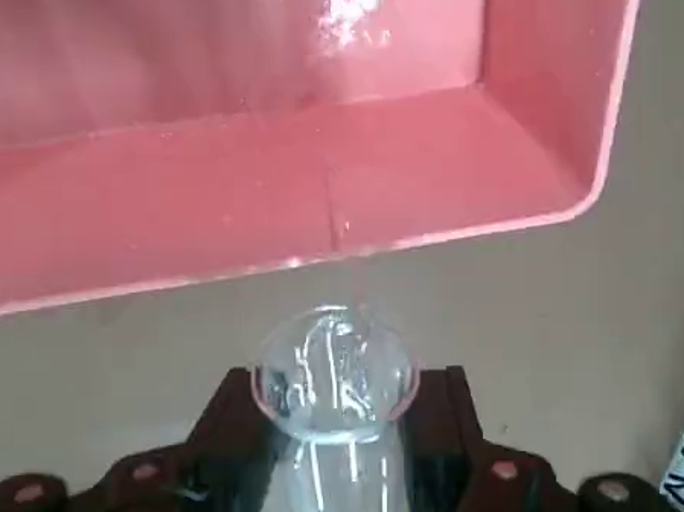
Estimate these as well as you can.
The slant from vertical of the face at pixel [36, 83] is 90°.
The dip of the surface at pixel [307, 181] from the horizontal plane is 87°.
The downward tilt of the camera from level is 50°.
